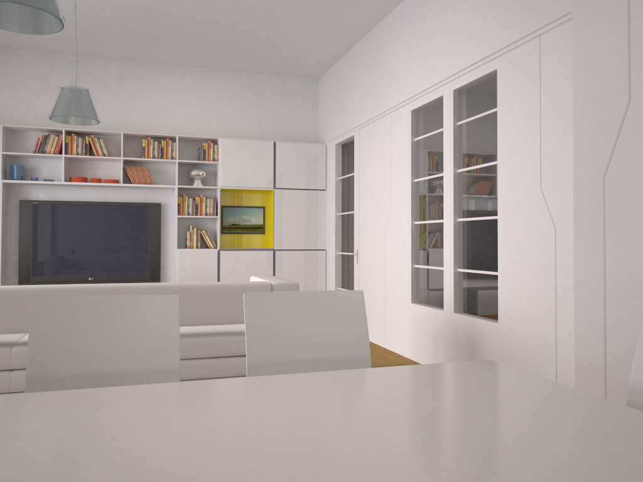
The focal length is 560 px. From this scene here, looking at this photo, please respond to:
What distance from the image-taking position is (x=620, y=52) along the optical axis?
2.79 m

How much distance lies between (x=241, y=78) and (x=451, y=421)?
719cm

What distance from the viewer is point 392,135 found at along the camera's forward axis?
5714 mm

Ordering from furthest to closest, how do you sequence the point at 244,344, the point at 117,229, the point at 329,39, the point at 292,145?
the point at 292,145, the point at 117,229, the point at 329,39, the point at 244,344

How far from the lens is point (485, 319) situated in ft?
13.8

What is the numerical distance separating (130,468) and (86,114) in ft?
15.7

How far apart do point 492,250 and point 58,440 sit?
3.54m

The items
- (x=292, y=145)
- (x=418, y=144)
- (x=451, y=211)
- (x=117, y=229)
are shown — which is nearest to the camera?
(x=451, y=211)

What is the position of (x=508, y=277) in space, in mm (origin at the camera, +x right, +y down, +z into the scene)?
(1305, 334, 3890)

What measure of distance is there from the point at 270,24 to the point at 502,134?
3.25m

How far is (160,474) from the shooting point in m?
0.95

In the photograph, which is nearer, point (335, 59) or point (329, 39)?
point (329, 39)

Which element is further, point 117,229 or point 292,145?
point 292,145

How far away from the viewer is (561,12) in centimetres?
339

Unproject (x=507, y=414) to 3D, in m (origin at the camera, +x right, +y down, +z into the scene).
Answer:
(0.43, 0.42, 1.28)

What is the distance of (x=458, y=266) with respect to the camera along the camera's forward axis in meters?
4.58

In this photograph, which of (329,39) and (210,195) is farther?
(210,195)

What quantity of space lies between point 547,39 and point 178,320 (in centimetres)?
293

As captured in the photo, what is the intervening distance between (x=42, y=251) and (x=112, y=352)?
223 inches

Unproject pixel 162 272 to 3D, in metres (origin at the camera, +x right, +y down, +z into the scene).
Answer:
(-2.09, 0.56, 7.34)

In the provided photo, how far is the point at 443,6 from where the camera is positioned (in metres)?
4.77

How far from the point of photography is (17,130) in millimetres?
6810

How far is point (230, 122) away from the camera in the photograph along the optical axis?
7.75 metres
